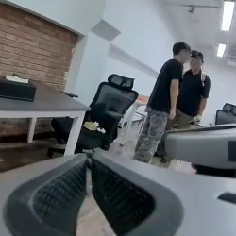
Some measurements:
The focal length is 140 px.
> depth from camera for point (178, 6)
A: 2.70 m
B: 0.67 m
C: 5.42 m
D: 1.34 m
A
> how far between point (151, 56) and the tissue box seen at (16, 90)
A: 3.05 m
B: 1.62 m
A
> how far away is the tissue box seen at (16, 90) from the camera in this shot
A: 0.63 m
B: 1.15 m
A
> Which is farther away in this picture, point (180, 104) or point (90, 92)?
A: point (180, 104)
B: point (90, 92)
A
> Depth-wise, which is further back, point (151, 56) or point (124, 49)?
A: point (124, 49)
B: point (151, 56)
B
> Depth comparison between point (143, 148) and point (120, 116): which is farther?
A: point (143, 148)
B: point (120, 116)
A
